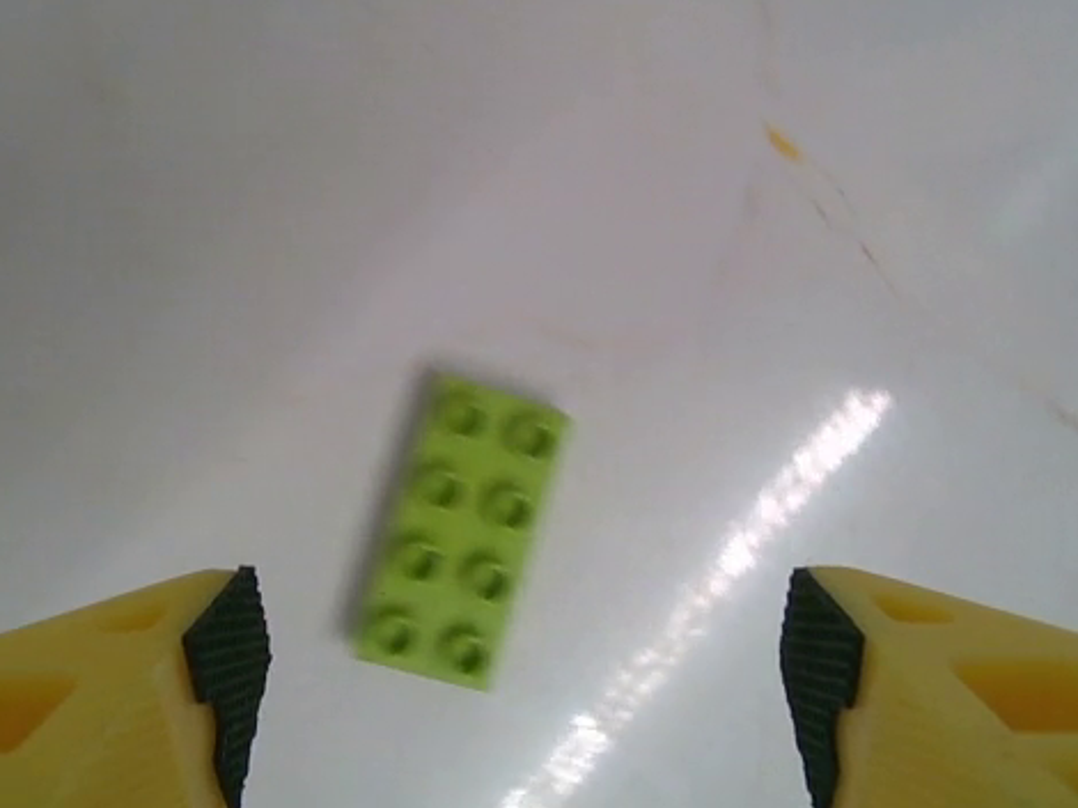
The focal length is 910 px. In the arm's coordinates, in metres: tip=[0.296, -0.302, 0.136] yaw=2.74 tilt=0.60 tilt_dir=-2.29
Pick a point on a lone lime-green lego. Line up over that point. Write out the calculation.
Lone lime-green lego: at (462, 529)
Where the gripper would land: (419, 496)
Offset right in the picture ≈ 0.009 m
Offset up in the picture ≈ -0.007 m
Picture right, in the arm's axes = (cos(yaw), sin(yaw)) = (cos(2.74), sin(2.74)) = (-0.920, 0.391)
Picture up, in the arm's axes = (-sin(yaw), cos(yaw)) = (-0.391, -0.920)
Move = offset right × picture right + offset up × picture up = 0.009 × (-0.920, 0.391) + (-0.007) × (-0.391, -0.920) = (-0.006, 0.010) m
New position = tip + move = (0.296, -0.302) + (-0.006, 0.010) = (0.290, -0.292) m
Length of the move = √((-0.006)² + 0.010²) = 0.012 m
Lined up already (within 0.02 m)? 0.012 < 0.02, so yes
